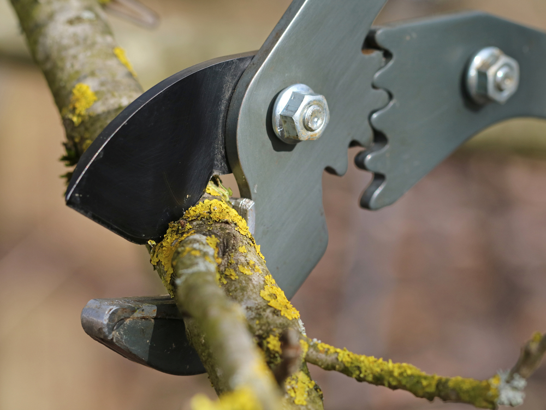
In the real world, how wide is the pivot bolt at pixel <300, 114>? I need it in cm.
1.8
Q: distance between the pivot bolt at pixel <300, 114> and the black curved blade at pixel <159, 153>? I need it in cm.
4.8
